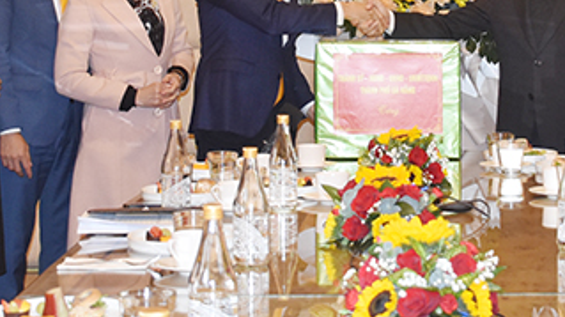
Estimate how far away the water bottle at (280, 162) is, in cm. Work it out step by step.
Edges: (283, 113), (282, 209)
Real size: about 21.0 cm
Size in the image = sqrt((283 - 282)^2 + (209 - 113)^2) = 96 px
Focal length: about 1130 px
Distance = focal length * real size / size in the image = 1130 * 21.0 / 96 = 247.2 cm
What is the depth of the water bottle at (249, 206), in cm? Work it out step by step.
Edges: (251, 147), (250, 266)
Real size: about 20.8 cm
Size in the image = sqrt((251 - 250)^2 + (266 - 147)^2) = 119 px
Distance = focal length * real size / size in the image = 1130 * 20.8 / 119 = 197.5 cm
